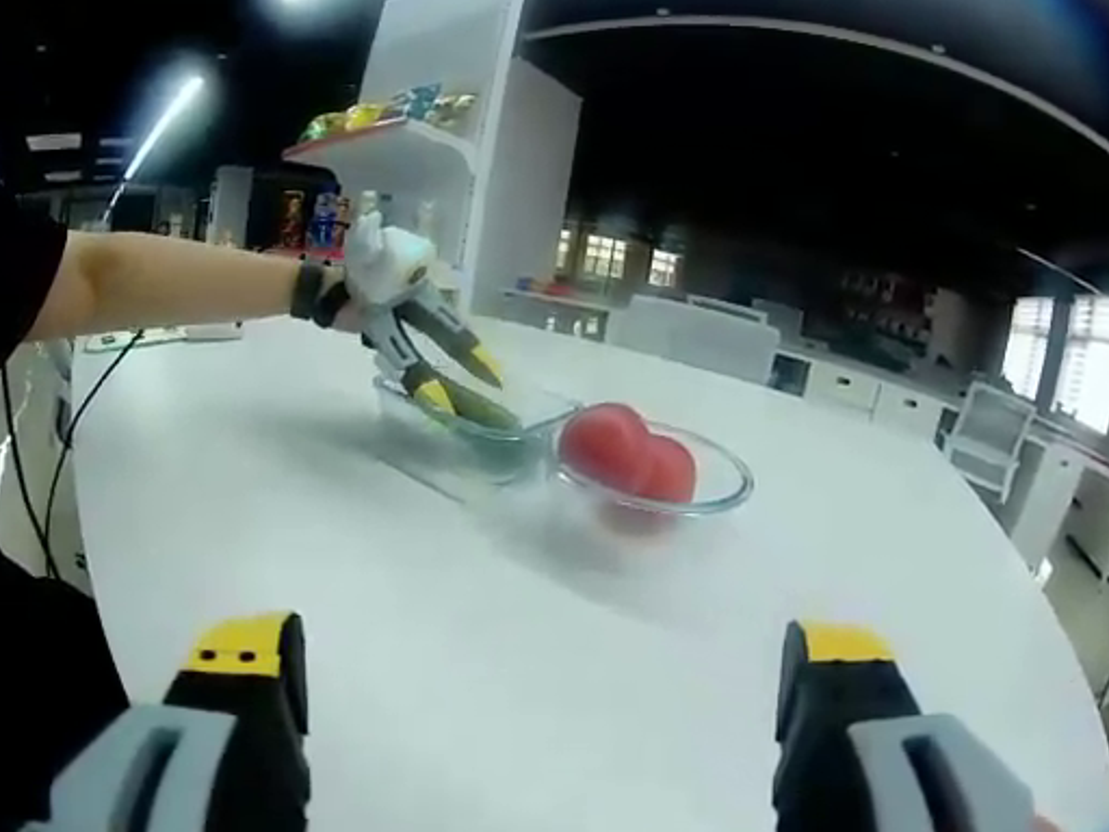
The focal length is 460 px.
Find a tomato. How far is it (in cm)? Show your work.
Pixel: (607, 436)
Edges: (571, 423), (648, 462)
Size in pixels = sqrt((648 - 571)^2 + (462 - 423)^2) = 86 px
Actual size ≈ 5.8 cm
Distance from the camera = focal length * actual size / size in pixels = 460 * 5.8 / 86 = 31.0 cm
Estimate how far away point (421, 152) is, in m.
1.151
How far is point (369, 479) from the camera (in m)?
0.369
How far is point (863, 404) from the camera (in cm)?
195.5
